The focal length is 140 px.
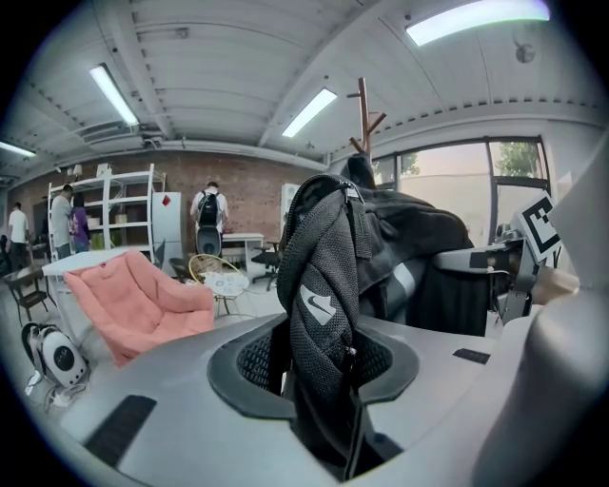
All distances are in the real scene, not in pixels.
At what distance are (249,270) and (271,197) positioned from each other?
1716 mm

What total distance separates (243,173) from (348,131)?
91.25 inches

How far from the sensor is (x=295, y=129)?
1883mm

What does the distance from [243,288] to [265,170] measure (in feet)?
9.229

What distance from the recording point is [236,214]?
2.871m

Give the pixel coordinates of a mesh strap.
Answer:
(319, 286)

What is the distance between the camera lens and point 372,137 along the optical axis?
7.646ft

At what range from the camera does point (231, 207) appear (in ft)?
9.167

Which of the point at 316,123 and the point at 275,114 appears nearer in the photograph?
the point at 275,114

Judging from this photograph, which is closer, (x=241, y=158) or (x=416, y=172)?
(x=416, y=172)

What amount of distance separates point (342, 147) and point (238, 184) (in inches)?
98.07

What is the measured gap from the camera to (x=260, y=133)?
94.28 inches

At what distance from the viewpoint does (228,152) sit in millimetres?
2409

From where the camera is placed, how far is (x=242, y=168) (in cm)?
275.0

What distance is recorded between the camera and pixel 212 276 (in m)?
1.199

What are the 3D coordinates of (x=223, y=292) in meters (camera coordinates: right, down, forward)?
(-0.661, 0.388, 0.984)

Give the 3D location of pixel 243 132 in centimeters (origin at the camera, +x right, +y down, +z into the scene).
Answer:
(-130.1, -217.8, 230.0)

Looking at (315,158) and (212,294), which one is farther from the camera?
(315,158)
